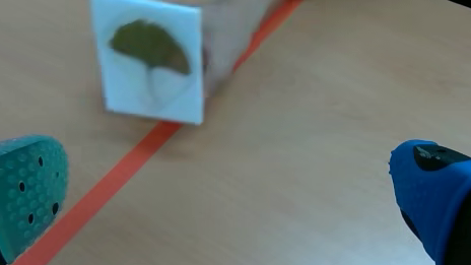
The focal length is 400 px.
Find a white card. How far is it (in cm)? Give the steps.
Location: (139, 89)
Edge pixels: (97, 58), (201, 54)
Span in pixels = √((201 − 97)² + (58 − 54)²) = 104 px
Real span ≈ 8.7 cm
Depth = focal length × real span ÷ span in pixels = 400 × 8.7 ÷ 104 = 33.5 cm
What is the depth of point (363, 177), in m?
0.374
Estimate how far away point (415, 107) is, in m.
0.436
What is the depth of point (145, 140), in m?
0.378
